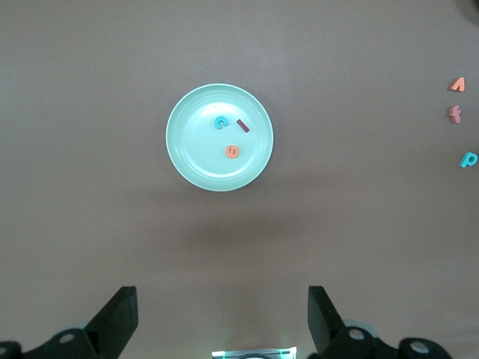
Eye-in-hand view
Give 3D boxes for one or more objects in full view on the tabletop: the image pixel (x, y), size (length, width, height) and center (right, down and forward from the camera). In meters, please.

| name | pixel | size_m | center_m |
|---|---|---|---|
| turquoise plate | [219, 137] | [0.193, 0.191, 0.020] | [-0.036, -0.077, 0.549] |

